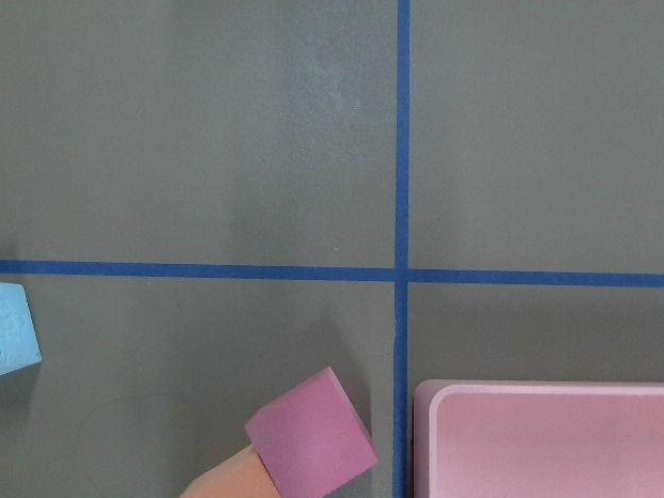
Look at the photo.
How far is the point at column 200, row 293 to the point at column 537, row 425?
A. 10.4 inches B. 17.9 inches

A.

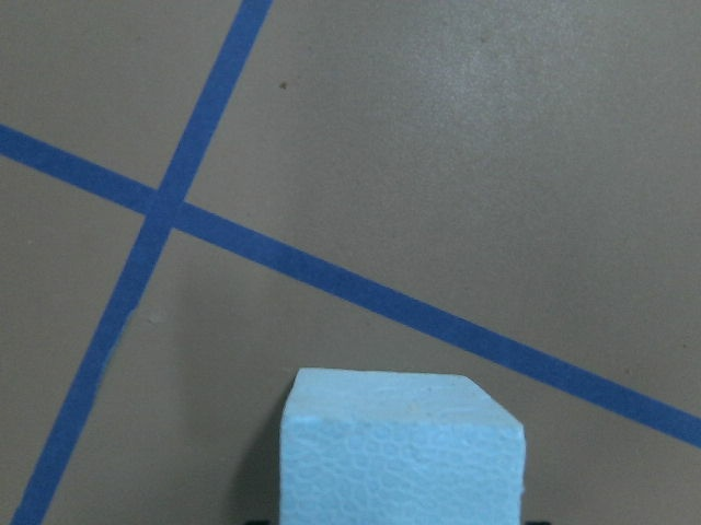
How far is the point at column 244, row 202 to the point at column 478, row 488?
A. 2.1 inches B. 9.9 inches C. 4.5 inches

C.

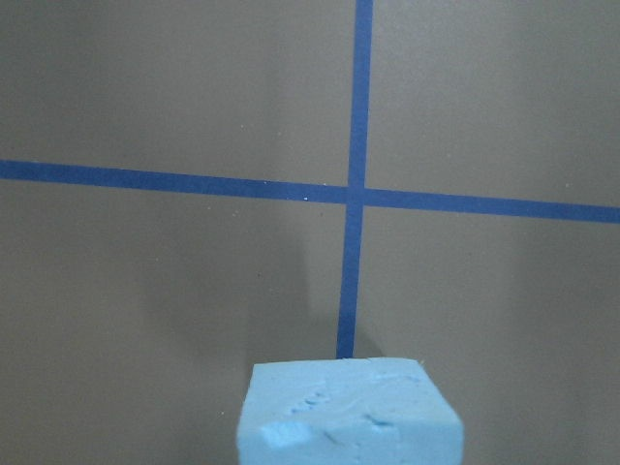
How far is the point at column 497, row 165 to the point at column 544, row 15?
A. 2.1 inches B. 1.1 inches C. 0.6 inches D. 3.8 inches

D.

